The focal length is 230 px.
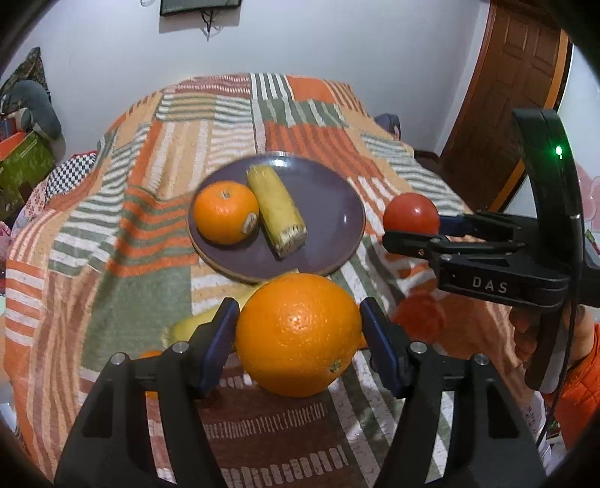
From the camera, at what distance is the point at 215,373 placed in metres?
0.073

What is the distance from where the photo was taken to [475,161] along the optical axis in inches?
57.60

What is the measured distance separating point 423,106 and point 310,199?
188.2 cm

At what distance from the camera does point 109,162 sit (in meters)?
0.302

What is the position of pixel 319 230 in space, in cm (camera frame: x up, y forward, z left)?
(1.3, 24.1, -2.0)

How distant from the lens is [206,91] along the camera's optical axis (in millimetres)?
391

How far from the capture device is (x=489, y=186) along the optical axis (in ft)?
4.547

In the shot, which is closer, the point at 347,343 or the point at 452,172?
the point at 347,343

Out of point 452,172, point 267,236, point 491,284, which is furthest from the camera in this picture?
point 452,172

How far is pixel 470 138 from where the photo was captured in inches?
56.73

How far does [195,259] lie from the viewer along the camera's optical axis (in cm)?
20.3

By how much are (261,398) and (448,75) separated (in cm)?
223.5

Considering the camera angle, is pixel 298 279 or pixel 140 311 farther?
pixel 140 311

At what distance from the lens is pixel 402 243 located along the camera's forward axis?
15.3cm

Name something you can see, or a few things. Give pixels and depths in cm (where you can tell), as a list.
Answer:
- striped patchwork cloth (149, 195): 23.8 cm
- wooden door (503, 94)
- yellow corn cob (276, 210): 21.4 cm
- purple plate (330, 210): 26.1 cm

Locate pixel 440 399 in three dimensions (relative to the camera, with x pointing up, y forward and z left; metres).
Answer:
(-0.046, 0.046, -0.041)

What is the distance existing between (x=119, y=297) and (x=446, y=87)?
228.1 cm

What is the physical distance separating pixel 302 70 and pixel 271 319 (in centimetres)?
140.1
